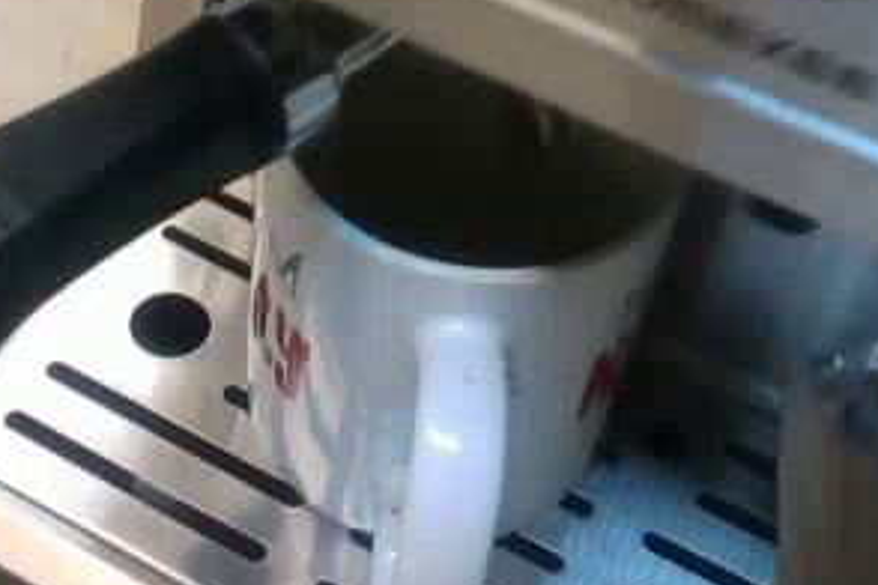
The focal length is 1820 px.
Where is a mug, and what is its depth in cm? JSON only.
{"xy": [458, 246], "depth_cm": 33.1}
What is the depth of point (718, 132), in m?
0.228
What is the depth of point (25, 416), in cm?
40.0
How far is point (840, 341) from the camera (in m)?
0.394
